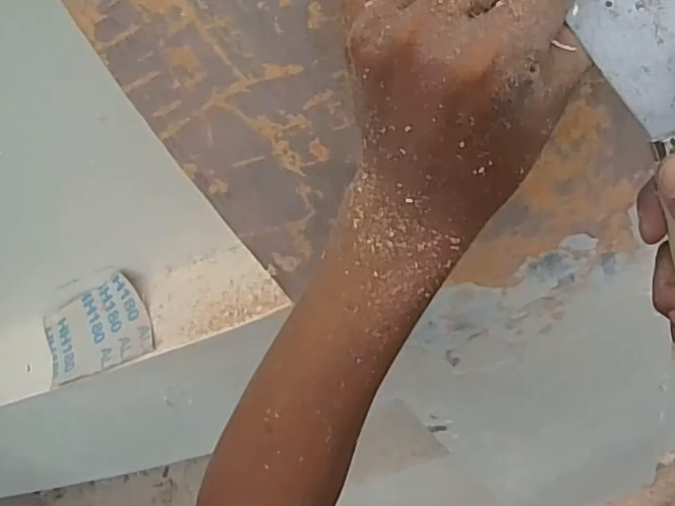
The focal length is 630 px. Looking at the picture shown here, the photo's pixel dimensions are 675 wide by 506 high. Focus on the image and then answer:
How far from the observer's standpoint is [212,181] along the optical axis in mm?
304

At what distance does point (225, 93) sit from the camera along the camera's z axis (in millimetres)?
266

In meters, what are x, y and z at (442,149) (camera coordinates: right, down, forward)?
(0.033, -0.033, 0.196)

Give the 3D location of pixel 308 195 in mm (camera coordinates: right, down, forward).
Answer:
(-15, -29, 319)

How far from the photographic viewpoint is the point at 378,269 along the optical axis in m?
0.243

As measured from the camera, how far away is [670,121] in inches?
7.86

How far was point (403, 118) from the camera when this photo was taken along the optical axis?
19.6cm

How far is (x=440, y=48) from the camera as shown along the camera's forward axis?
0.566 ft

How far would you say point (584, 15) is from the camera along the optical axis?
0.653 feet

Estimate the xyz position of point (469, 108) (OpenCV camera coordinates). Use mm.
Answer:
(39, -42, 178)

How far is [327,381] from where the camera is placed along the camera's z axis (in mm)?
270

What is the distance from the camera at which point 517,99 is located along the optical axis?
6.99 inches
